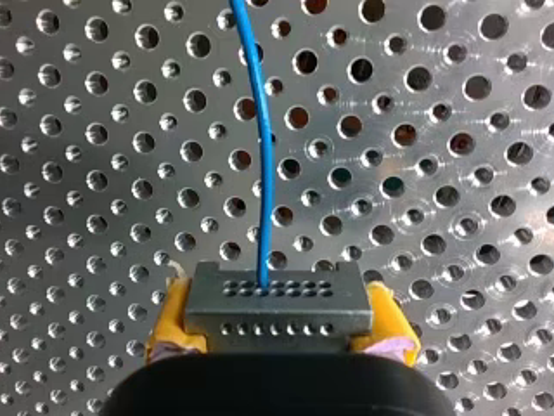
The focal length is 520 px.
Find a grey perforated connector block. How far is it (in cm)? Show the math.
Location: (300, 316)
Edges: (186, 307), (369, 307)
Size in pixels = 369 - 186 = 183 px
Real size ≈ 4.1 cm
Distance = focal length * real size / size in pixels = 520 * 4.1 / 183 = 11.7 cm
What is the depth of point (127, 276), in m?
0.235
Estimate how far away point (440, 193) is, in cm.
20.0
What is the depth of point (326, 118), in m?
0.195
